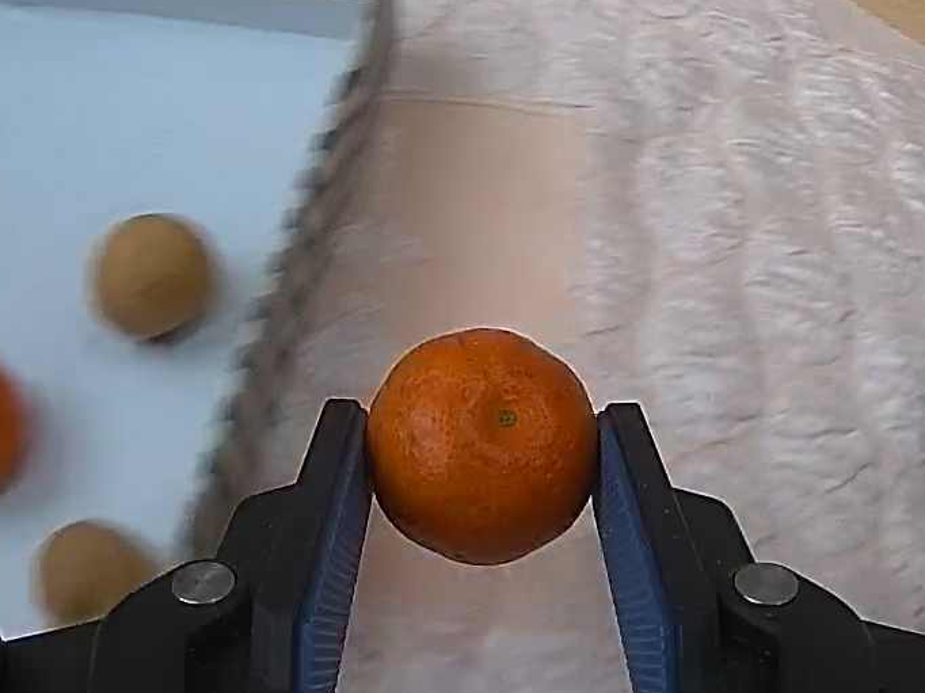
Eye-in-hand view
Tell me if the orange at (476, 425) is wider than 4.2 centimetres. Nope
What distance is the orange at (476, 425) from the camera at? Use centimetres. 10.6
